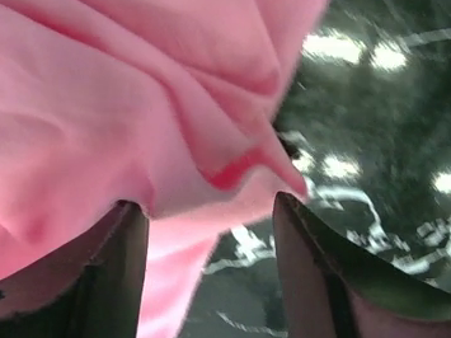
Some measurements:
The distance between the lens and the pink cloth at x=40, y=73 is 0.13 meters.
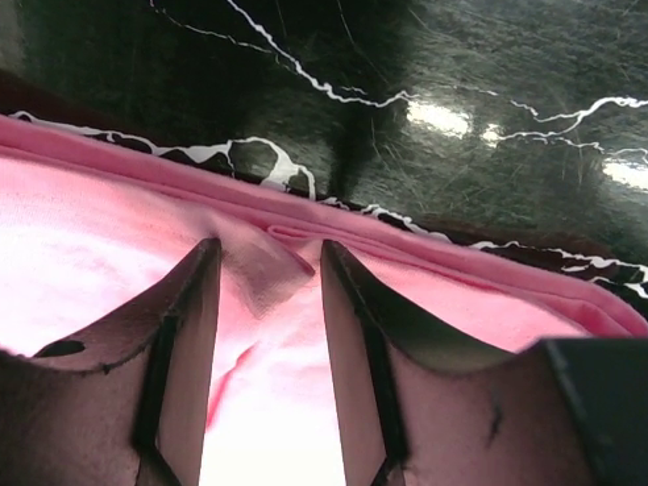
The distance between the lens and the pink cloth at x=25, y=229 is 0.15 meters.
